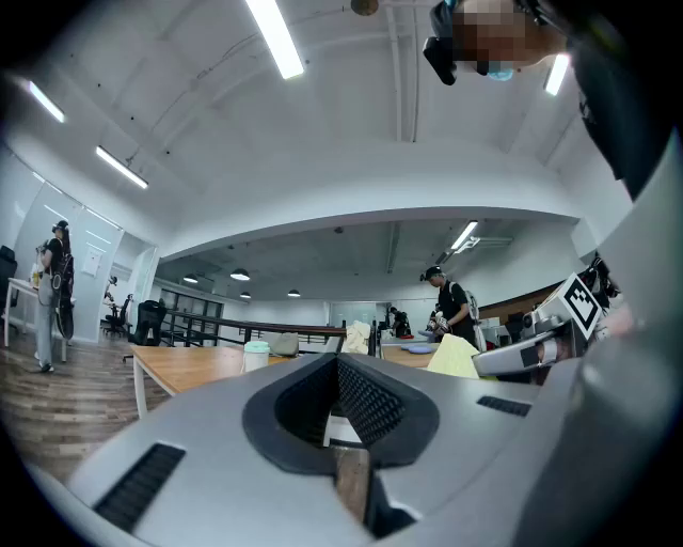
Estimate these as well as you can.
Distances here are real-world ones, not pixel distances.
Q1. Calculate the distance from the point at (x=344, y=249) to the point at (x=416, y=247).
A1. About 218 centimeters

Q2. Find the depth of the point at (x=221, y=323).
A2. About 169 centimeters

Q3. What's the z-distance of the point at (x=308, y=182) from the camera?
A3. About 196 centimeters

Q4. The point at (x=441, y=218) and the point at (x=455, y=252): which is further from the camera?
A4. The point at (x=455, y=252)

